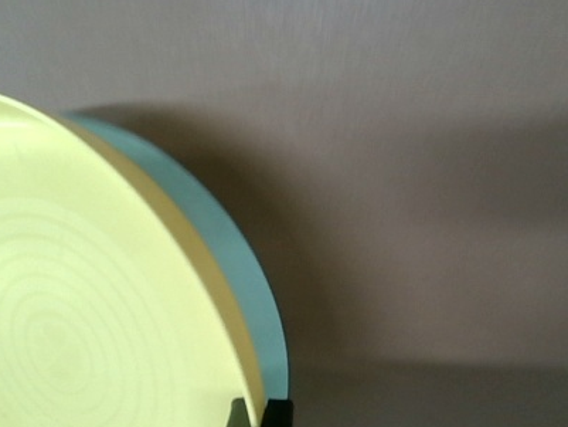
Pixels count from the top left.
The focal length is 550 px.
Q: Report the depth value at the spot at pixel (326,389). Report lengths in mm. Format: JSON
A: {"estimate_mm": 194}
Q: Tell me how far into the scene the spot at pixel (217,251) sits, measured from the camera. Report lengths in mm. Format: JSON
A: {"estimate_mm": 176}
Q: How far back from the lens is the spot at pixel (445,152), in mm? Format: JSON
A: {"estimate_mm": 160}
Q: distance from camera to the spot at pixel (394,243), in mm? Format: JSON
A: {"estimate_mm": 172}
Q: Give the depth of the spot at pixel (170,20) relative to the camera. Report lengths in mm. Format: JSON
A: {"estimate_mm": 181}
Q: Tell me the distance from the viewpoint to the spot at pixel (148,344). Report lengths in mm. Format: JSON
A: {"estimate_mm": 176}
